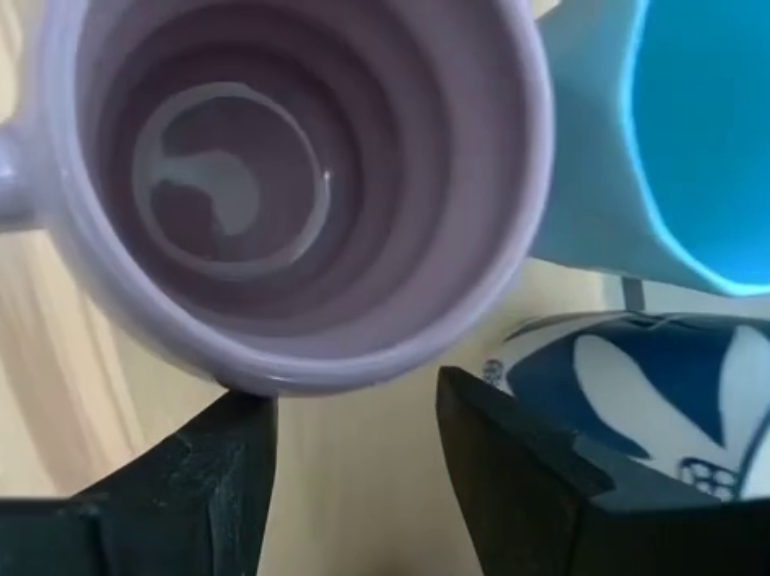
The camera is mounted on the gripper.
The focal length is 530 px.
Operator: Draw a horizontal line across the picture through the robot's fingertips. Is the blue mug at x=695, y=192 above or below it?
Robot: Above.
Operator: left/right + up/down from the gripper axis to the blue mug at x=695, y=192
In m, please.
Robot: Right 0.102 meters / up 0.030 meters.
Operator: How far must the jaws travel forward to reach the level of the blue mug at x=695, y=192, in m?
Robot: 0.059 meters.
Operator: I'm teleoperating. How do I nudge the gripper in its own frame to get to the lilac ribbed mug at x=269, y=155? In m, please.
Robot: Left 0.021 meters / up 0.042 meters / forward 0.037 meters.
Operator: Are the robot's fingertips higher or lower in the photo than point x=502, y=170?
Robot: Lower.
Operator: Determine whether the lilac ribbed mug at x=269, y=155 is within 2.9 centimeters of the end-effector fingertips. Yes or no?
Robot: No.
